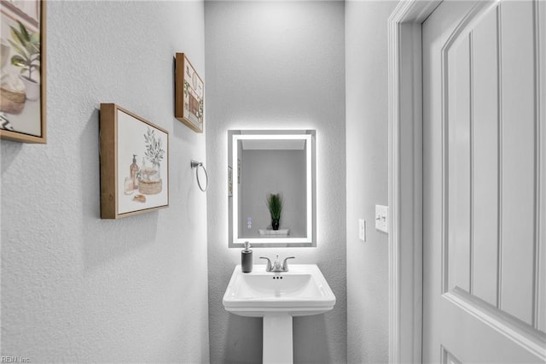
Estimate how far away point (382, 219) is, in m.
1.298
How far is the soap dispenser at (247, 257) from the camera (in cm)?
185.2
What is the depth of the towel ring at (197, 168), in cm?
164.0
